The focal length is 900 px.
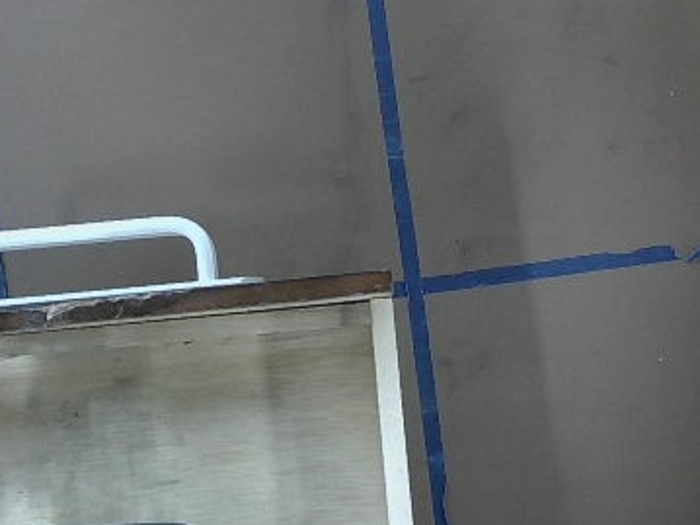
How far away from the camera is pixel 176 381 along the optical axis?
0.426 metres

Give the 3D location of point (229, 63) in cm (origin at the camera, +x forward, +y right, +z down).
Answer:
(53.0, -7.1, -11.7)

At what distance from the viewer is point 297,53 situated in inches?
20.86

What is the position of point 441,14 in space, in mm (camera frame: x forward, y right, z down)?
(528, 53, -145)

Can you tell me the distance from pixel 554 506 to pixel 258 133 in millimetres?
285

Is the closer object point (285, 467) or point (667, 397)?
point (285, 467)

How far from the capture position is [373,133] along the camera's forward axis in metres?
0.532

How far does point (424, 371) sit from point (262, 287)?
20.1 cm

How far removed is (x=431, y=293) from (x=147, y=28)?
0.753 ft

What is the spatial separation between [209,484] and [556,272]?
24.1 centimetres

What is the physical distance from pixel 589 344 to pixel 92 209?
30.7 cm

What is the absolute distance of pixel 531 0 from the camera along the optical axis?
527 millimetres

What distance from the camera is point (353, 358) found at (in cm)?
42.5

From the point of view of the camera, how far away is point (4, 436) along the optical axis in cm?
43.0

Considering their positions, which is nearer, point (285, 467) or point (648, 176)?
point (285, 467)

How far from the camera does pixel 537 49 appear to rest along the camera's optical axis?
1.735 feet

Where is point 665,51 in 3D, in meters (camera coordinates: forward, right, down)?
(0.528, 0.184, -0.123)

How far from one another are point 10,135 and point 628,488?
1.394 feet

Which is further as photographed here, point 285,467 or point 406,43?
point 406,43

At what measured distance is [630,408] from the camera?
54.0 cm

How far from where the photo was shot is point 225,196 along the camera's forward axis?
535mm
